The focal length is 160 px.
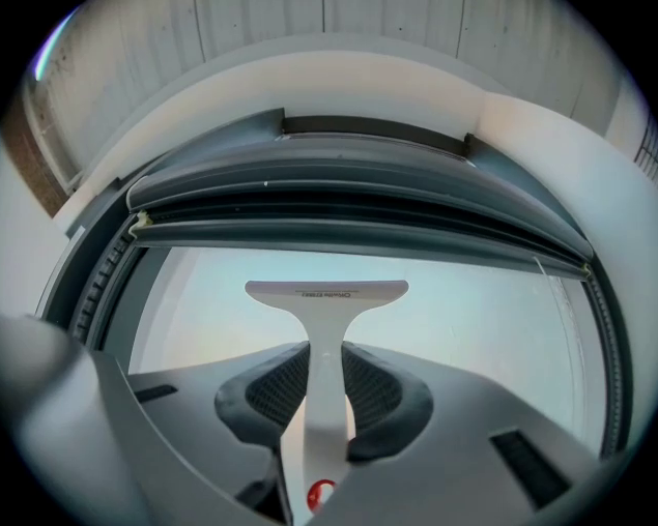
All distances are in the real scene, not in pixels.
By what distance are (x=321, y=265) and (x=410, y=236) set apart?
0.10 meters

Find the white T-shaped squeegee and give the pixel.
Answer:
(326, 308)

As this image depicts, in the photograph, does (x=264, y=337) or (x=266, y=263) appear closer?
(x=264, y=337)

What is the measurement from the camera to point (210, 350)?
0.12 m

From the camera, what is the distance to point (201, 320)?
135 mm

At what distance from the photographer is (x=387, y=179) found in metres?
0.09

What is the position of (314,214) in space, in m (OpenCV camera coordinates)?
(-0.009, -0.031, 0.097)

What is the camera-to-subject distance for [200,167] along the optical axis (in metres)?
0.10

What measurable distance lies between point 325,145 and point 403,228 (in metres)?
0.08

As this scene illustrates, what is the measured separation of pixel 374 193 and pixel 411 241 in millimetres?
40

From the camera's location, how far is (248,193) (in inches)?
3.91

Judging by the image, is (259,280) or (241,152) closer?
(241,152)

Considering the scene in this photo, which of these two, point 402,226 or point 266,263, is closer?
point 402,226

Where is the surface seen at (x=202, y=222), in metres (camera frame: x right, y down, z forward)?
(-0.095, -0.031, 0.097)

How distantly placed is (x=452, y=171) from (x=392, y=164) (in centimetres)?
5.0

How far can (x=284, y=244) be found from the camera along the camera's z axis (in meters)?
0.10

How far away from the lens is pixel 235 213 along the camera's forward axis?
0.10 meters

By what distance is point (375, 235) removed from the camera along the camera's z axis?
3.81 inches
